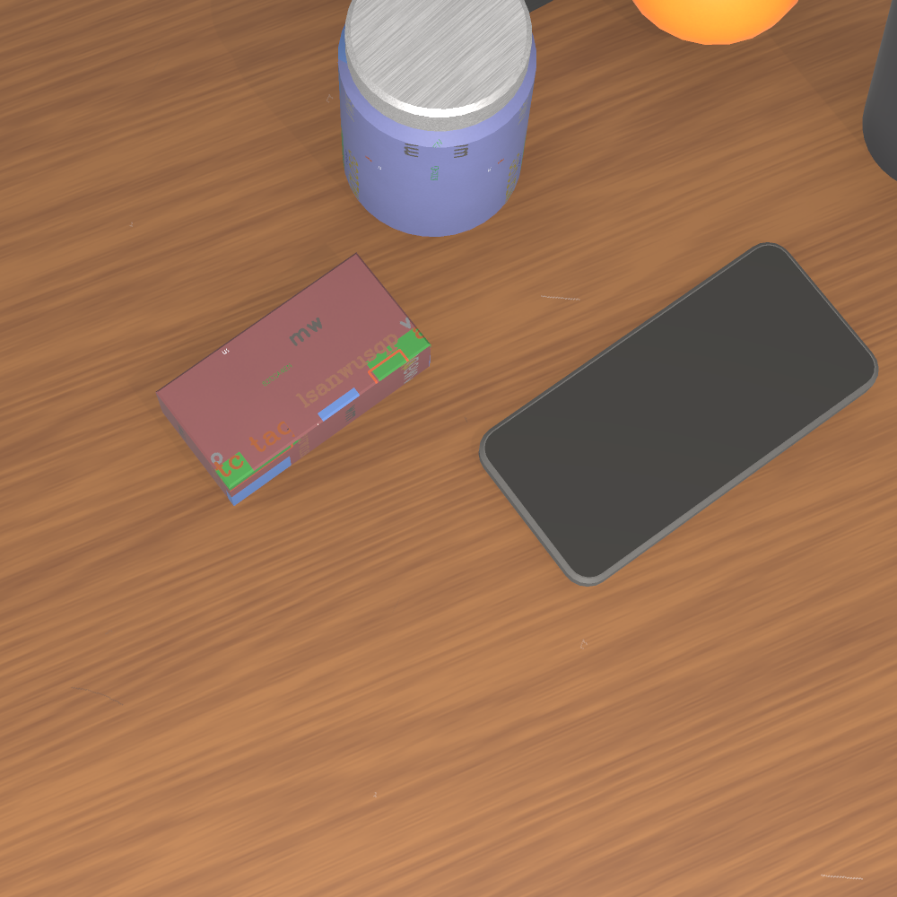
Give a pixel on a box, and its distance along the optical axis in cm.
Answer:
(294, 378), 74.5 cm

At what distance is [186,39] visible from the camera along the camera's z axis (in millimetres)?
813

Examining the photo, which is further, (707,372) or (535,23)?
(535,23)

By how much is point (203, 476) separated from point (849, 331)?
25.3cm

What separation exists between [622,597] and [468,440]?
0.272 ft

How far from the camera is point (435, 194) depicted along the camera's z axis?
2.448 ft

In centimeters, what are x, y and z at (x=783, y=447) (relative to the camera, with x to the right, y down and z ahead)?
(12.6, -0.1, 76.2)

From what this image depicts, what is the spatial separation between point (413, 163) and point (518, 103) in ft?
0.142

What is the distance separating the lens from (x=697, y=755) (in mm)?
735

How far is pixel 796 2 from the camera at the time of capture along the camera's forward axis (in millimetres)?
789

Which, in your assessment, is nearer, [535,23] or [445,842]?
[445,842]

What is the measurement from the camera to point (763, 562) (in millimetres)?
757

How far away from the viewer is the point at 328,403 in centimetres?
74.3

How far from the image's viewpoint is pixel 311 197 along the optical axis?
0.794m

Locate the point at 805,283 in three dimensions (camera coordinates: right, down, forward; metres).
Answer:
(0.138, -0.064, 0.781)

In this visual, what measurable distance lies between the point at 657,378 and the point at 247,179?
0.589 ft

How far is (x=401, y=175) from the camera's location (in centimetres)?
73.5

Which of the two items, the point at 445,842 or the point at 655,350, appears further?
the point at 655,350
